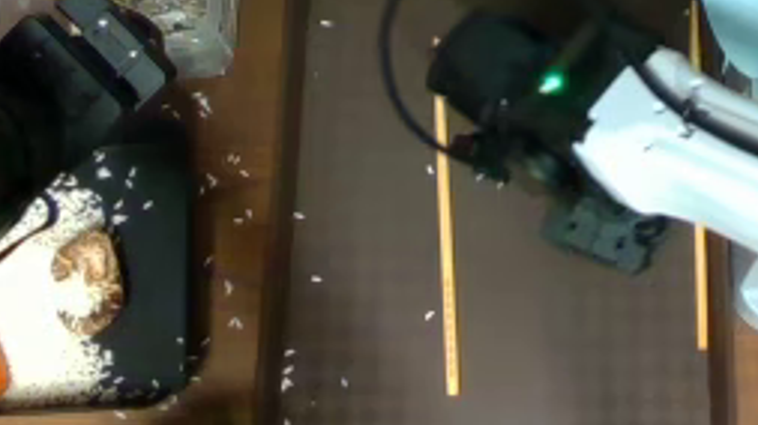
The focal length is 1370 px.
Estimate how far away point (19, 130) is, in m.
0.612
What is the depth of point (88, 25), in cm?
66.7
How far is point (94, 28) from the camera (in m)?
0.661
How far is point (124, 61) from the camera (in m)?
0.662
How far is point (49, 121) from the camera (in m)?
0.639
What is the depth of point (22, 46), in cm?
64.5
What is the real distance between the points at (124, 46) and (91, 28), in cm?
1.8
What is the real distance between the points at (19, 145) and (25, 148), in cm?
0.5
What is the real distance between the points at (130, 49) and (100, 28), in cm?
1.8
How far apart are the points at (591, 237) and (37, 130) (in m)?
0.325
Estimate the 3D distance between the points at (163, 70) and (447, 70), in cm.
15.3
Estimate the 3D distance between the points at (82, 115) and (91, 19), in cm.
4.9
